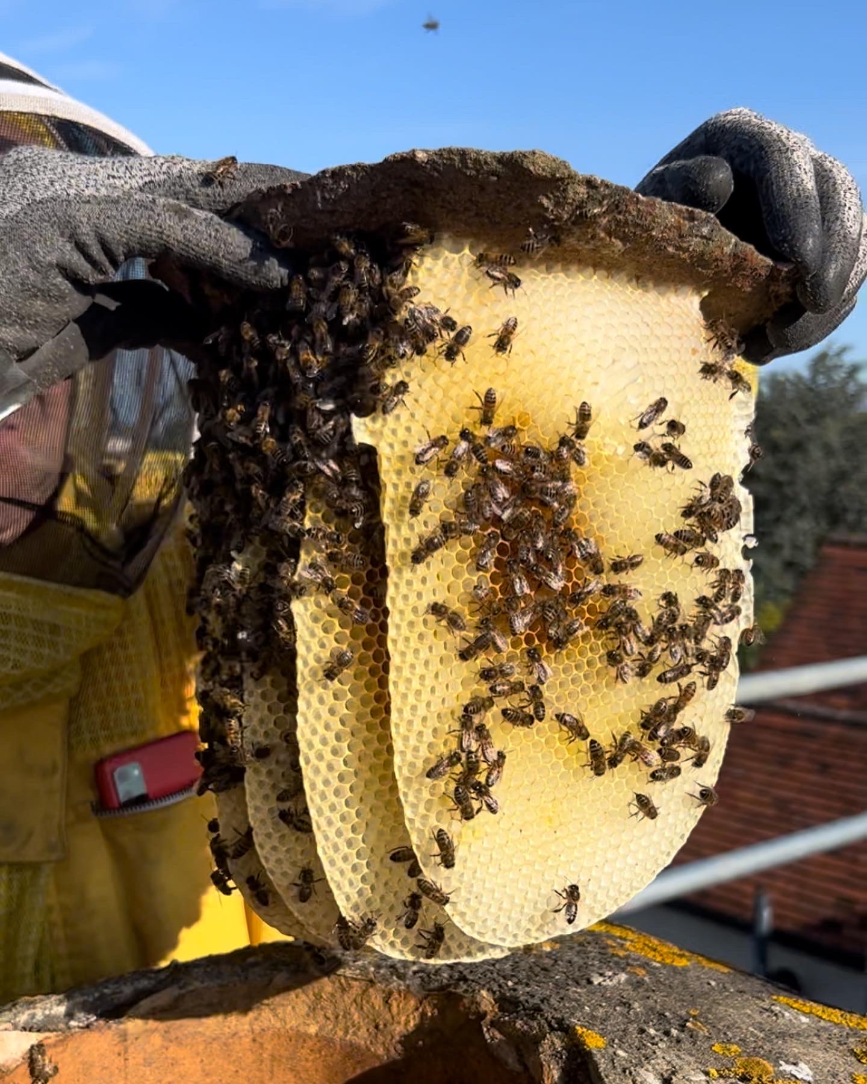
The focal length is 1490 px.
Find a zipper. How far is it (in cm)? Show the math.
Pixel: (144, 804)
Edge pixels: (93, 814), (194, 794)
Size in pixels = √((194 - 93)² + (814 - 794)²) = 103 px
Real size ≈ 6.4 cm
Depth = focal length × real size / size in pixels = 1490 × 6.4 / 103 = 92.6 cm
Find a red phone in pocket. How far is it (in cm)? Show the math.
Pixel: (149, 773)
Edge pixels: (99, 792), (195, 753)
Size in pixels = √((195 - 99)² + (792 - 753)²) = 104 px
Real size ≈ 6.5 cm
Depth = focal length × real size / size in pixels = 1490 × 6.5 / 104 = 93.1 cm
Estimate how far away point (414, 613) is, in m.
0.731
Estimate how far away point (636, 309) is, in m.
0.764
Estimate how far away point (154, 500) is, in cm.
97.3
